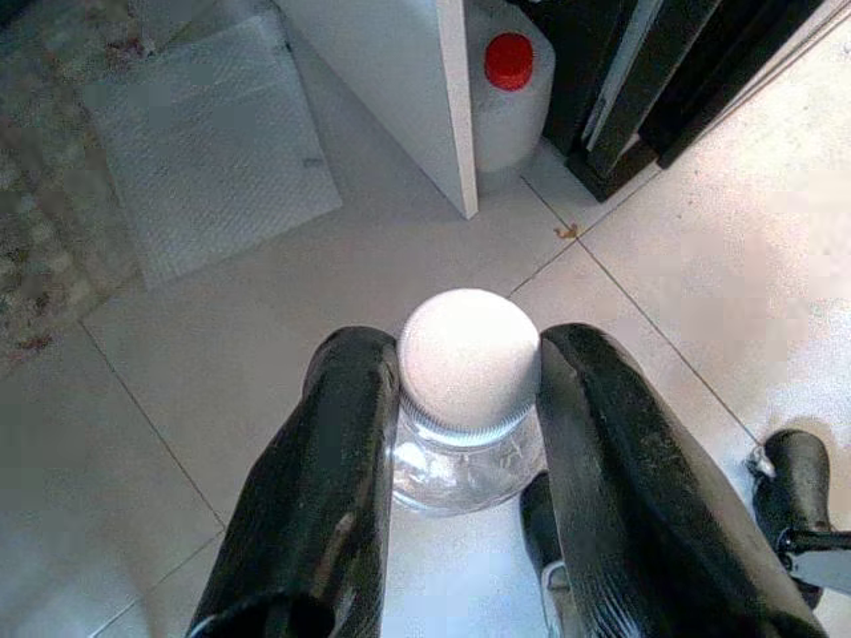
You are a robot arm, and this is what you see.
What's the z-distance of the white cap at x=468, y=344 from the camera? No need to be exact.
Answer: 10 centimetres.
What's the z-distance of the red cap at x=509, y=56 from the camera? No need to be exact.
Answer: 45 centimetres.
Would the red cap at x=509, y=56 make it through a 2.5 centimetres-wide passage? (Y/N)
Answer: N.
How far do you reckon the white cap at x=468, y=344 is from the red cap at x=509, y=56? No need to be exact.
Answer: 42 centimetres.
